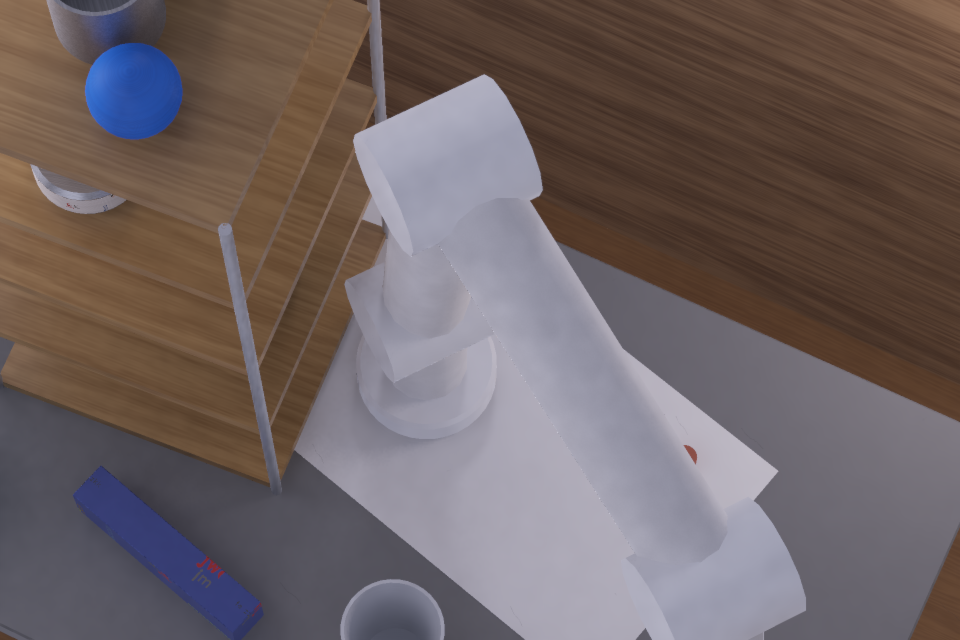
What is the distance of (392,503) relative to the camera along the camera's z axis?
8.647ft

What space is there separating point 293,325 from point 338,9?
0.34m

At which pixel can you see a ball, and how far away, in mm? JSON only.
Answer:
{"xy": [133, 91], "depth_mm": 2029}

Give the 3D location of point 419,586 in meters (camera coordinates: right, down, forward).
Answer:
(-0.051, 0.223, 2.501)

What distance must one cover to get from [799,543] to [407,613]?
0.35 metres

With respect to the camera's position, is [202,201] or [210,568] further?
[210,568]

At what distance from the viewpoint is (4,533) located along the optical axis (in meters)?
2.62

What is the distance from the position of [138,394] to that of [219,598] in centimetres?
21.3

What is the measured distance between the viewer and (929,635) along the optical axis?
3.37 m

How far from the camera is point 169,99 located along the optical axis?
2.04 meters

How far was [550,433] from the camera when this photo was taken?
2.66 meters

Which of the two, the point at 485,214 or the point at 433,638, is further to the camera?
the point at 433,638

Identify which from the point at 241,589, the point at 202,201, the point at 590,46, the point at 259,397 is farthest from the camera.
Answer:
the point at 590,46

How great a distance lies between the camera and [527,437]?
2.66 metres

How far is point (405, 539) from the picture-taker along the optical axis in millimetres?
2624

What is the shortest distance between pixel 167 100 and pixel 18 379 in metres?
0.68

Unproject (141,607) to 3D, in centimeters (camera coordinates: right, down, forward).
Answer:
(-29.5, 25.1, 260.2)

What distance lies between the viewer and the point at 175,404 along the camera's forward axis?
265.2 cm
